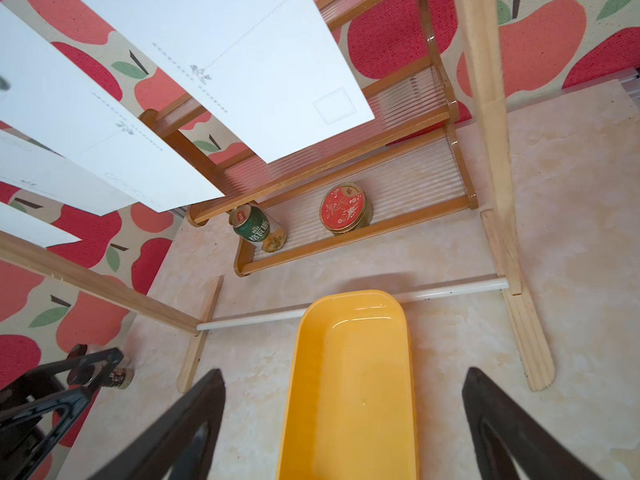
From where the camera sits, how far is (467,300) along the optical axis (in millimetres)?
357

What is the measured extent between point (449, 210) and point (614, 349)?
0.237m

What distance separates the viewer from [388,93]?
0.427m

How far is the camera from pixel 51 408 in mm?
226

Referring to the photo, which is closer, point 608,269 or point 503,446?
point 503,446

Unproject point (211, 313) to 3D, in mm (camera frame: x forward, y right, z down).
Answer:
(625, -240, 150)

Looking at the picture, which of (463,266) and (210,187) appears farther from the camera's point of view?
(463,266)

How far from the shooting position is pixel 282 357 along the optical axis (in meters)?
0.475

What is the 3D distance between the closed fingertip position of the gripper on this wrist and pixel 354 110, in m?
0.135

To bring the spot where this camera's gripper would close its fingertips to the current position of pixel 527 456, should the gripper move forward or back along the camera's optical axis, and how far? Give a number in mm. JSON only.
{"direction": "back", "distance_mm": 37}

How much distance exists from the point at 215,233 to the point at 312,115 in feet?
2.274

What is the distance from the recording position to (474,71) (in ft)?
0.401

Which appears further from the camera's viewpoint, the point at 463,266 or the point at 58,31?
the point at 58,31

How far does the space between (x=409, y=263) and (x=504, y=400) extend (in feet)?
1.212

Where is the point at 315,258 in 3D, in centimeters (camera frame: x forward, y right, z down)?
(54.4, -0.6, 3.3)

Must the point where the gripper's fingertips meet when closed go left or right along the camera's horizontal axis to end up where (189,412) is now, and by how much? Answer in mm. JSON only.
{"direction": "left", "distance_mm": 46}

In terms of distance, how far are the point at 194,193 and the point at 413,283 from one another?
32.1 cm

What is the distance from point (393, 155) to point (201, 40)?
469 mm

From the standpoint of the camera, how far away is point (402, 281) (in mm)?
424

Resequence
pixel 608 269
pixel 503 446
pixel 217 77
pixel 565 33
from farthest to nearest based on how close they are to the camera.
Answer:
pixel 565 33 > pixel 608 269 > pixel 217 77 > pixel 503 446

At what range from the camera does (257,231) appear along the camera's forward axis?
543 mm

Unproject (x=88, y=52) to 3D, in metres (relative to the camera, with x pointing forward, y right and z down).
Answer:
(0.592, -0.482, -0.366)

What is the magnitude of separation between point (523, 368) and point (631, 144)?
33.1 cm

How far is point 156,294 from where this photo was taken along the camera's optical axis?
799 millimetres

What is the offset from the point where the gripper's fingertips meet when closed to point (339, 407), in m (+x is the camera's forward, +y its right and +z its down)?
(0.283, 0.020, 0.169)

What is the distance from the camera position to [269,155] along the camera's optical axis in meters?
0.201

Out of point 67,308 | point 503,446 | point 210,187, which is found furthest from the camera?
point 67,308
